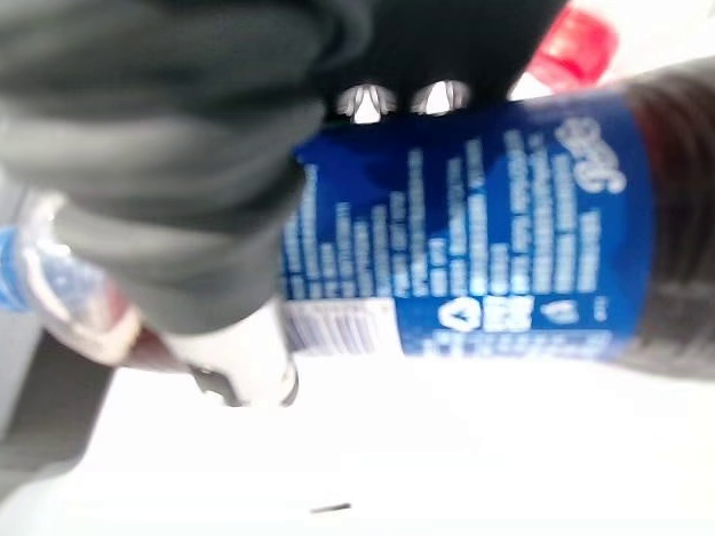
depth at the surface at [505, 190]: 7.3 cm
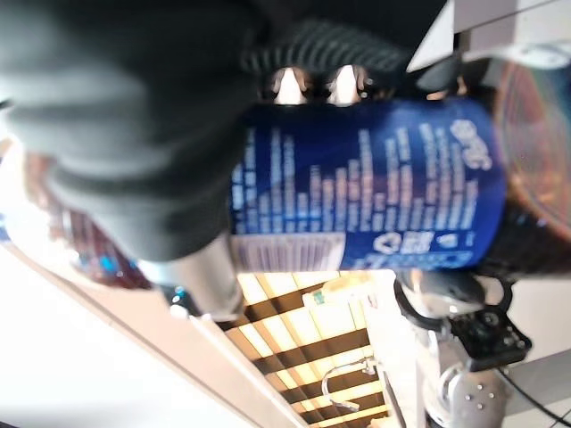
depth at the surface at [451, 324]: 28.1 cm
